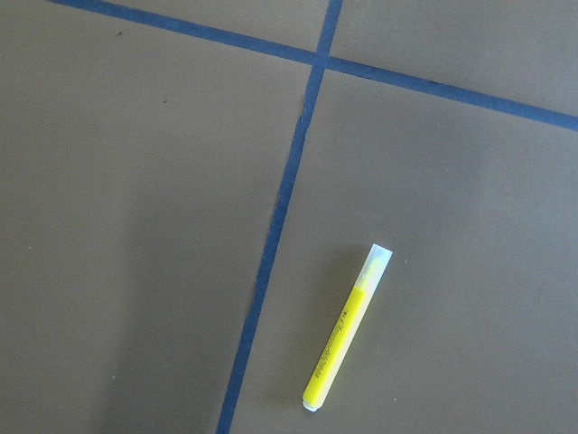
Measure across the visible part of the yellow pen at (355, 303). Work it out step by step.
Physical span ≈ 13.3 cm
Edge pixels: (308, 408), (382, 247)
Apparent span = √((382 - 308)² + (408 - 247)²) = 177 px
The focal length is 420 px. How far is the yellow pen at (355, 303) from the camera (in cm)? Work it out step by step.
Distance = focal length × physical span / apparent span = 420 × 13.3 / 177 = 31.6 cm
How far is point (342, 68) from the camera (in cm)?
32.3
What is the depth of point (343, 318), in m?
0.31
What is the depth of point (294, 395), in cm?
32.2
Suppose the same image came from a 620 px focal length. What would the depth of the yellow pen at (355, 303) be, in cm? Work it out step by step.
Distance = focal length × physical span / apparent span = 620 × 13.3 / 177 = 46.6 cm
